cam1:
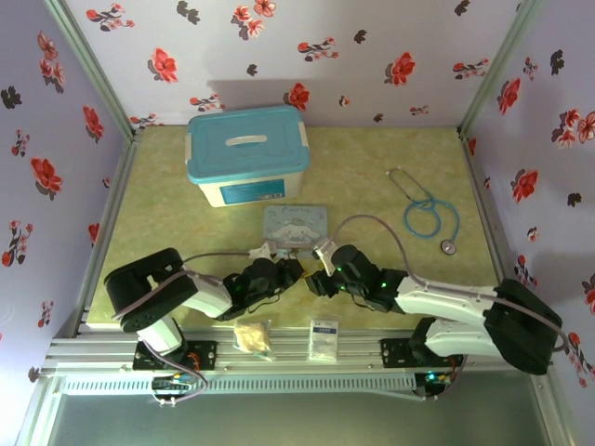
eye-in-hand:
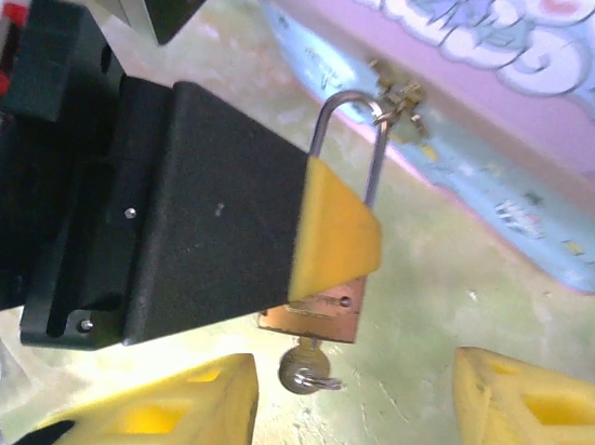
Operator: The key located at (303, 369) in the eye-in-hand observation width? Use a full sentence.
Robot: The span of the key located at (303, 369) in the eye-in-hand observation from edge to edge is 1.6 centimetres.
